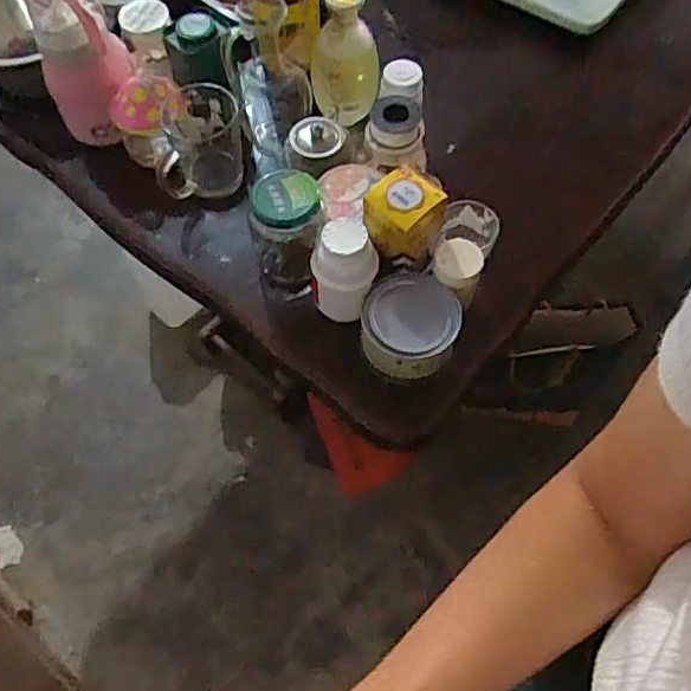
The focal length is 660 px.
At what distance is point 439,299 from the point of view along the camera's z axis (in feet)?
2.226

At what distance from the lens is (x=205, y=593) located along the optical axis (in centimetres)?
133.7

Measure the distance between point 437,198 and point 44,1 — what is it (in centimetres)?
44.7

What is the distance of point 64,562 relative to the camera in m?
1.322

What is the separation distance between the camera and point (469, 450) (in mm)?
1424

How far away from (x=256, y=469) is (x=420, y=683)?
111.8cm

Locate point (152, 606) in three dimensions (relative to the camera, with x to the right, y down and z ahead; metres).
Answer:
(-0.388, 0.523, 1.313)

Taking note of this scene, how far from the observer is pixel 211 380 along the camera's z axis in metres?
1.478

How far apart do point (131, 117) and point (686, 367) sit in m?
0.681

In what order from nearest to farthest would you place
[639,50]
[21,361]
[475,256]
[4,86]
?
[475,256], [4,86], [639,50], [21,361]

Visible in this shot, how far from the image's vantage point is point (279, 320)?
88.5 centimetres

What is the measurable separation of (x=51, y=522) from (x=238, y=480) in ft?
1.303

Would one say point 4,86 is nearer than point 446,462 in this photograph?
Yes

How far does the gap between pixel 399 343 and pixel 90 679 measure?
1.031 metres

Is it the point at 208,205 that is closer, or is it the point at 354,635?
the point at 208,205

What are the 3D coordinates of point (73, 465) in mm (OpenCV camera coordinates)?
(-609, 270, 1468)

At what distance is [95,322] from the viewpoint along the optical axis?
1.568 metres

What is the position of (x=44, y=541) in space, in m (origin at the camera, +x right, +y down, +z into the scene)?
(-0.614, 0.399, 1.333)

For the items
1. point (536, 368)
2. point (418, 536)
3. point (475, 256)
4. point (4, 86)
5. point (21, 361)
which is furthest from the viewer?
point (21, 361)

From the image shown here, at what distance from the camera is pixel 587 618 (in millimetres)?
375

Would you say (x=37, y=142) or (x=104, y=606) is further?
(x=104, y=606)

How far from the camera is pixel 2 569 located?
1.295 metres

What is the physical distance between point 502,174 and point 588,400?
2.086ft
